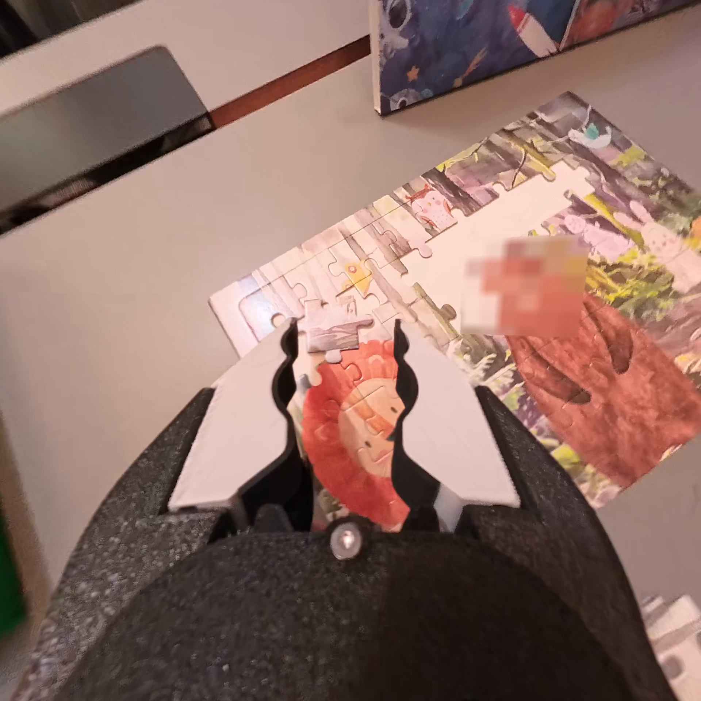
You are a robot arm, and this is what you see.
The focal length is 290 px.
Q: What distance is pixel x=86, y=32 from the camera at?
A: 0.260 m
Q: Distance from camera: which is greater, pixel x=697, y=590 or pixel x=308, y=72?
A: Pixel x=308, y=72
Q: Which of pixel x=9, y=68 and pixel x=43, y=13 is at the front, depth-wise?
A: Pixel x=9, y=68
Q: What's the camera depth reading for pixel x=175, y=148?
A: 0.226 m
